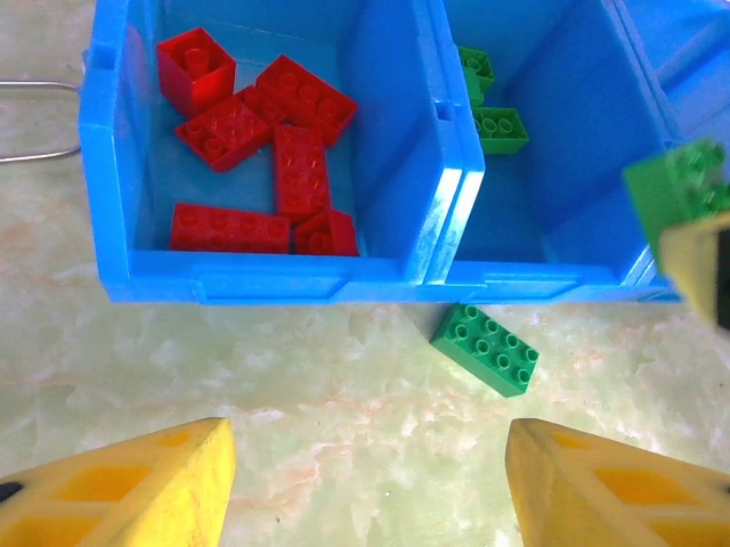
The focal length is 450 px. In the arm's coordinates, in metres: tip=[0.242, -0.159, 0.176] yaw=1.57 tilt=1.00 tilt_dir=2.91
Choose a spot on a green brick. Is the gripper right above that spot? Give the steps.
Green brick: pixel (468, 336)
Going straight down, the gripper lands at: (263, 456)
Offset right in the picture ~ 0.114 m
Offset up in the picture ~ 0.073 m
Picture right, in the arm's axes = (cos(yaw), sin(yaw)) = (cos(1.57), sin(1.57)) = (0.001, 1.000)
Picture up, in the arm's axes = (-sin(yaw), cos(yaw)) = (-1.000, 0.001)
Move = offset right * picture right + offset up * picture up = 0.114 * (0.001, 1.000) + 0.073 * (-1.000, 0.001) = (-0.073, 0.114) m
New position = tip + move = (0.242, -0.159) + (-0.073, 0.114) = (0.169, -0.045) m
Distance to move = sqrt((-0.073)**2 + 0.114**2) = 0.135 m
Lined up (within 0.02 m)? 0.135 >= 0.02, so no
